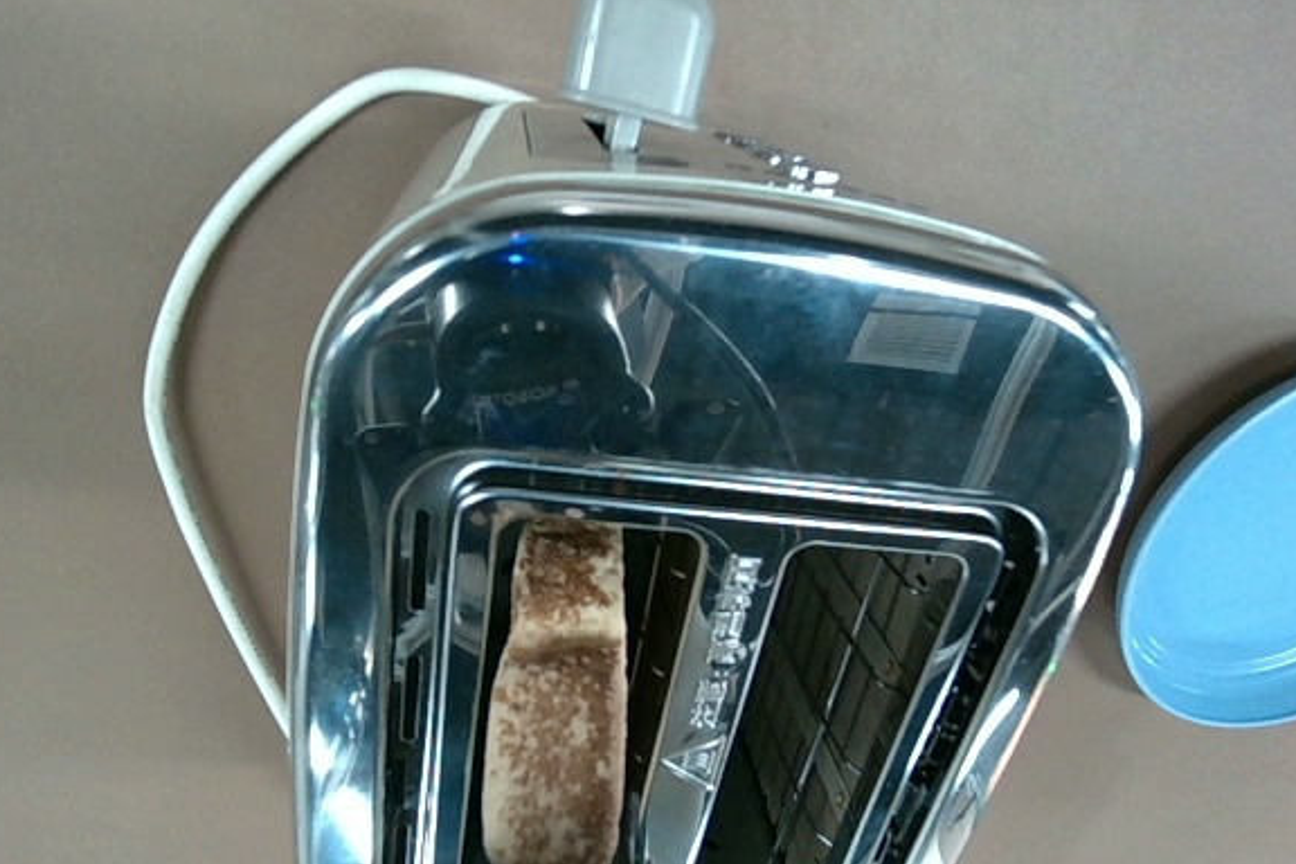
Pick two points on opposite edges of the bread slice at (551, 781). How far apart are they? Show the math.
True size ≈ 2.1 cm
Edge pixels: (485, 778), (624, 785)
Size in pixels = √((624 - 485)² + (785 - 778)²) = 139 px
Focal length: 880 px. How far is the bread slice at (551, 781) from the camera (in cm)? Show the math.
Depth = focal length × true size / size in pixels = 880 × 2.1 / 139 = 13.3 cm
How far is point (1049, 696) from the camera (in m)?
0.440
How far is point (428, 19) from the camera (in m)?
0.263
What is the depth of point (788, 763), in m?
0.223
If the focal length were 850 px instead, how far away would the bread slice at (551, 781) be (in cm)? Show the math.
Depth = focal length × true size / size in pixels = 850 × 2.1 / 139 = 12.8 cm
